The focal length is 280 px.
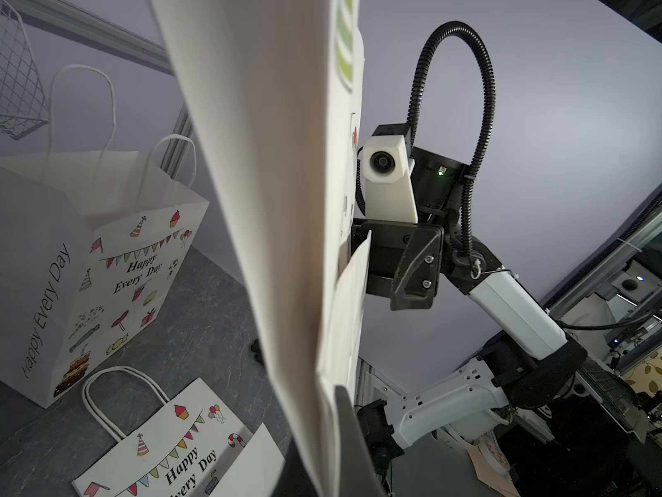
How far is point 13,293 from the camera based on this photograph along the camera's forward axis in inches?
12.21

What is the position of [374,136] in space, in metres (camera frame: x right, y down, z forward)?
(0.033, -0.080, 0.214)

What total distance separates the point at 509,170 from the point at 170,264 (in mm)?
720

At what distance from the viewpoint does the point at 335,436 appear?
0.222 feet

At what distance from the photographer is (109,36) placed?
453 mm

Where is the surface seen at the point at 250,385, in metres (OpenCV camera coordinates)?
(-0.166, 0.261, 0.562)

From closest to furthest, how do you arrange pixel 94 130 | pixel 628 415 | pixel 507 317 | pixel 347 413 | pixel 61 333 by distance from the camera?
pixel 347 413 → pixel 61 333 → pixel 507 317 → pixel 94 130 → pixel 628 415

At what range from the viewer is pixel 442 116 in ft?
2.10

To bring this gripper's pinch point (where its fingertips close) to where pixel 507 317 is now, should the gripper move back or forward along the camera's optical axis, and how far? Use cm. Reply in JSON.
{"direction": "forward", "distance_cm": 29.0}

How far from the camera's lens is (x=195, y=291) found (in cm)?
66.0

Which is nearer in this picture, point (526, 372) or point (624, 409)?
point (526, 372)

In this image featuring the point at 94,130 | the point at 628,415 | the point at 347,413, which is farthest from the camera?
the point at 628,415

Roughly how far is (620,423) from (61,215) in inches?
37.01

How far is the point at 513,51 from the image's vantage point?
587 millimetres

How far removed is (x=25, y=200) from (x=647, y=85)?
100.8 cm

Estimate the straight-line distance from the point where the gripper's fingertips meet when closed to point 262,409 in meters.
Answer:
0.52

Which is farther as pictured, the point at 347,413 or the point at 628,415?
the point at 628,415

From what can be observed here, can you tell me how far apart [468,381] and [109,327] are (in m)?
0.56

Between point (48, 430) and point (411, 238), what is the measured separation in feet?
1.62

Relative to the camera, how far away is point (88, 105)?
1.648ft

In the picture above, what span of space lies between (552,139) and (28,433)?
990 millimetres

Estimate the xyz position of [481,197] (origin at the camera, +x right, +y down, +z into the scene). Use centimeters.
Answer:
(34.7, -11.1, 66.6)

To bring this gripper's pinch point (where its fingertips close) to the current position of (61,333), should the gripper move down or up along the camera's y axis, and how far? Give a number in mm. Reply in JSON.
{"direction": "down", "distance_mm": 43}

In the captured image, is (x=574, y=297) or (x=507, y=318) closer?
(x=507, y=318)

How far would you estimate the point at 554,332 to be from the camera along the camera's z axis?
401mm

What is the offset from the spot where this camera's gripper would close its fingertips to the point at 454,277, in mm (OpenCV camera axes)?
(147, -18, 236)

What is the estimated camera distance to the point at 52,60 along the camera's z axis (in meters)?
0.42
